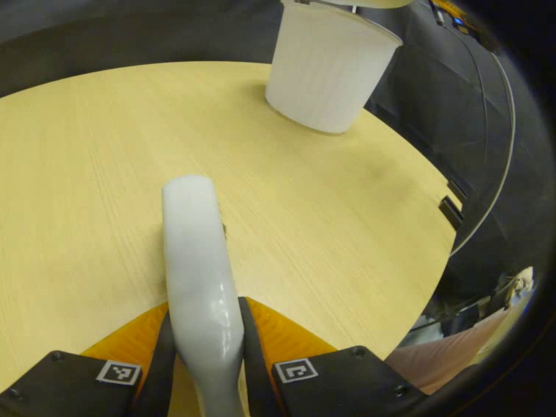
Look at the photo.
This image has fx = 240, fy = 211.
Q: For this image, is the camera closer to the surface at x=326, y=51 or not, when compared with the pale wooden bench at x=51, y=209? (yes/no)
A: No.
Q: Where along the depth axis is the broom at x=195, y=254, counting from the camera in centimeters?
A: 11
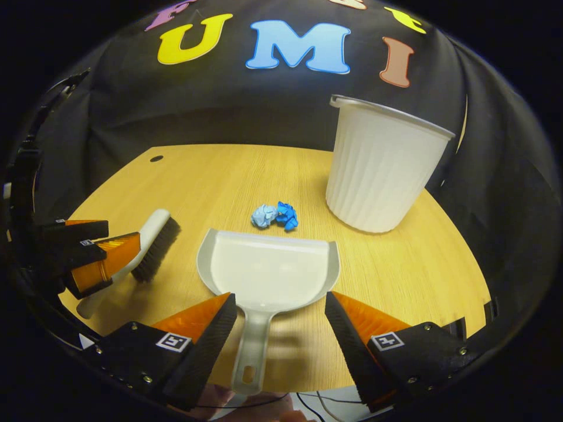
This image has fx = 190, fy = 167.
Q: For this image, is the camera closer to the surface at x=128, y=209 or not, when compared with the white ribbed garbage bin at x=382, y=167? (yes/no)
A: No.
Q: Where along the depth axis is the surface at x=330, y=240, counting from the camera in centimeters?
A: 33
